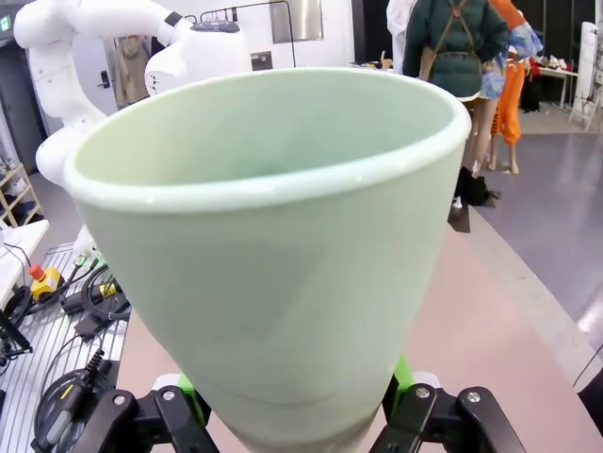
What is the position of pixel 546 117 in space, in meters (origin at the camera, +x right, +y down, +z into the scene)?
(3.344, -1.659, 3.638)

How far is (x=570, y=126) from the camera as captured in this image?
3381 millimetres

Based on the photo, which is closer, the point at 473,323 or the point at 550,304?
the point at 473,323

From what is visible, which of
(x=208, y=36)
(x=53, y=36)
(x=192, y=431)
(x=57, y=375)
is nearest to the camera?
(x=192, y=431)

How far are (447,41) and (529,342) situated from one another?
1594 millimetres

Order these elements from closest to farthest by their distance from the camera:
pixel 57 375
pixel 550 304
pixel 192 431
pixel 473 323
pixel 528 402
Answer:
pixel 192 431, pixel 528 402, pixel 473 323, pixel 57 375, pixel 550 304

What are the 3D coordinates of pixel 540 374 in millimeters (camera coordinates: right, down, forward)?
(308, 176, 343)

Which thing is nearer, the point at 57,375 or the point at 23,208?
the point at 57,375

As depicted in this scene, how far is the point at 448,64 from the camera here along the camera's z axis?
1480 mm

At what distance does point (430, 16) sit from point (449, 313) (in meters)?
1.566

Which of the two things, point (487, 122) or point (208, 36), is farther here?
point (487, 122)

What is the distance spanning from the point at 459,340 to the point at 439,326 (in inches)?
1.41

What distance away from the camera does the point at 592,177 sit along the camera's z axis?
7.581 feet

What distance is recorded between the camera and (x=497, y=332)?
0.410 m

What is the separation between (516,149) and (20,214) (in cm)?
494.4

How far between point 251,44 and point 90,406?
150.76 inches

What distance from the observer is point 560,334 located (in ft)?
4.034

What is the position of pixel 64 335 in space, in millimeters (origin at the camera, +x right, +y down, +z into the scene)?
(-562, 228, 645)

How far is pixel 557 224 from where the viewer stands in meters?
1.870

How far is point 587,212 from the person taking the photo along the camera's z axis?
192.4 centimetres

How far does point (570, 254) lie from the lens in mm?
1631

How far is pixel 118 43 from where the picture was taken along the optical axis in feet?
9.375

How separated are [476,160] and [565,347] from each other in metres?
1.323
